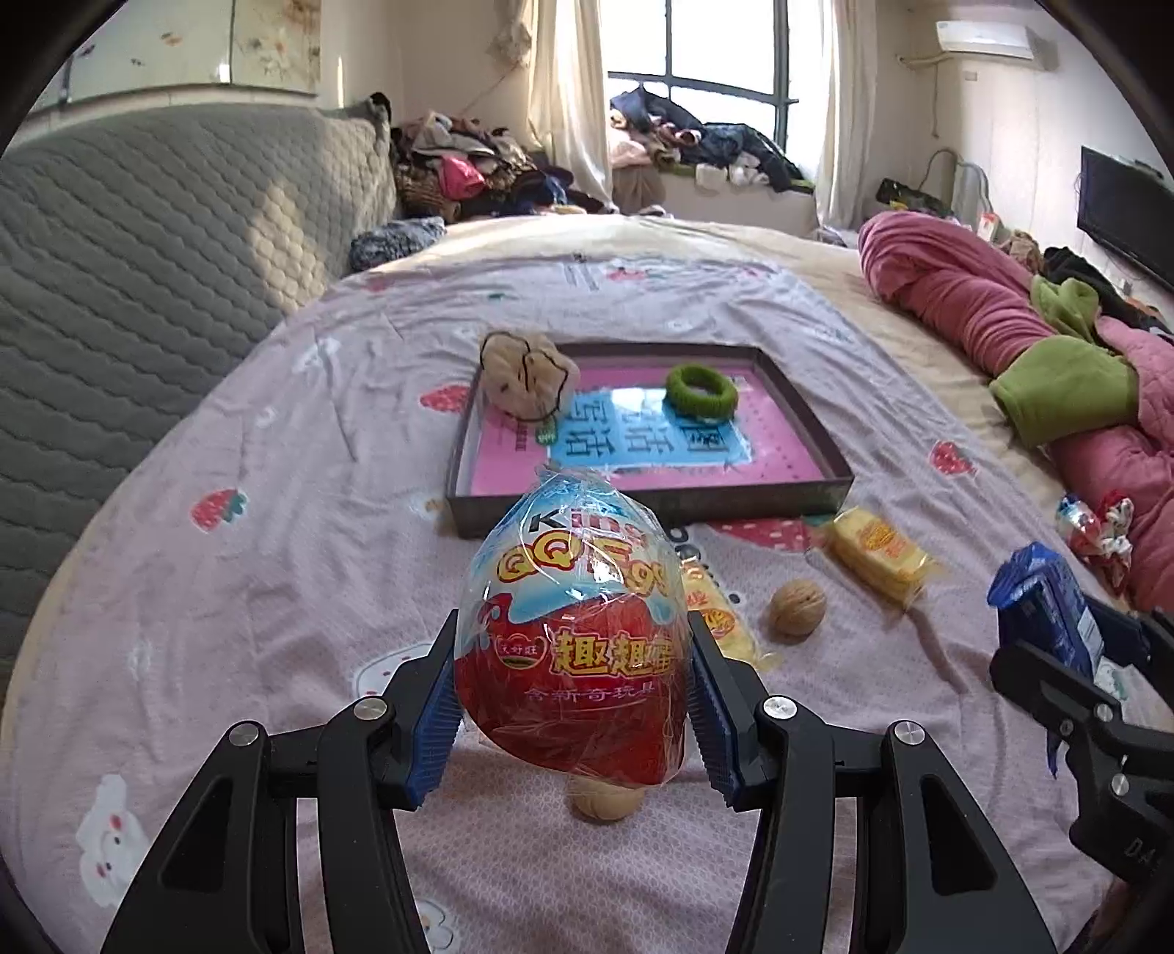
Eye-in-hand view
[request] Planning a pinch grasp on the red-and-blue foil-wrapped toy egg: how wide is it, in metres? Leave out the unit.
[reply] 0.050
[request] Distance of the pink strawberry-print bedsheet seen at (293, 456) from the lens, in metres? Leave out the unit.
[reply] 0.365
[request] How far is the dark shallow tray from me, looking through this camera, in metres? Leave out the unit.
[reply] 0.305
